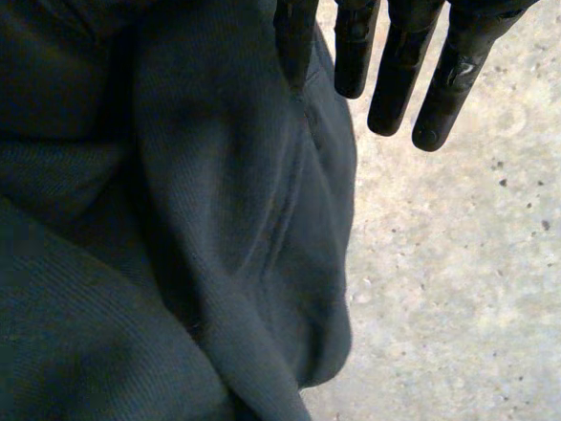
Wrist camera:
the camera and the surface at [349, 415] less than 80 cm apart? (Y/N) Y
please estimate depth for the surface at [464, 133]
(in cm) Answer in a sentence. Relative to the camera, the surface at [464, 133] sits at a depth of 44.8 cm.
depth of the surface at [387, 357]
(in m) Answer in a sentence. Seen from the camera, the surface at [387, 357] lies at a depth of 0.564 m.
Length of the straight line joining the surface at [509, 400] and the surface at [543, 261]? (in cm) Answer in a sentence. The distance from the surface at [509, 400] to the surface at [543, 261] is 21.8 cm.
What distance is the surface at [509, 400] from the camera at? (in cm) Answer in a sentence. The range from the camera to the surface at [509, 400] is 53.3 cm.
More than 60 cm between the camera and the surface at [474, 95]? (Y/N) N
